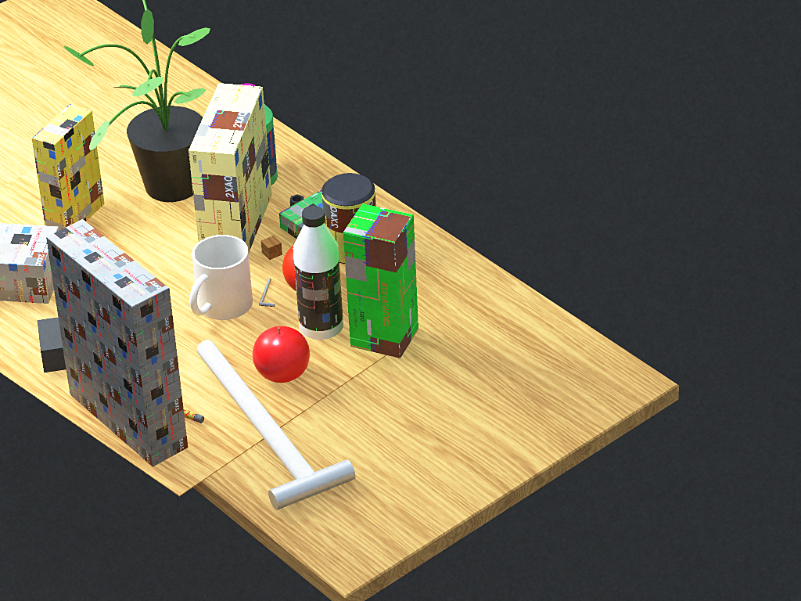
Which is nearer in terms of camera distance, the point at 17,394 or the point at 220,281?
the point at 220,281

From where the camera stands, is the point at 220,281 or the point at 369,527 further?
the point at 220,281

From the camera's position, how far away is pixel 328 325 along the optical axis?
142.39 inches

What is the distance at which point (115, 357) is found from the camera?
338.4 centimetres

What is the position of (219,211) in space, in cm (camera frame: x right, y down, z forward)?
(-25.0, -12.3, 371.4)

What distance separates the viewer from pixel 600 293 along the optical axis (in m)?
5.120

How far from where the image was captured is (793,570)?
14.834 ft

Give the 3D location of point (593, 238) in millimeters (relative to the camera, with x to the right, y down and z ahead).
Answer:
(377, -122, 5254)

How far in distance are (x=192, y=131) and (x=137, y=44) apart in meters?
0.417

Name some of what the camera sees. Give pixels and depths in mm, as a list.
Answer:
- mug (221, 278): 3625 mm

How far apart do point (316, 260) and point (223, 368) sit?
0.188m

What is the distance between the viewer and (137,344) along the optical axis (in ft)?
10.874

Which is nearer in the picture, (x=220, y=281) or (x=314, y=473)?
(x=314, y=473)

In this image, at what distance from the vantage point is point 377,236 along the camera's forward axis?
3481 millimetres

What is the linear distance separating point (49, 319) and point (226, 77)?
7.132ft

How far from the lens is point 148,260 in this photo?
12.399ft

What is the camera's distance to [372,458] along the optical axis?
3.443 metres

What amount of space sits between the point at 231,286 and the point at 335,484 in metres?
0.383
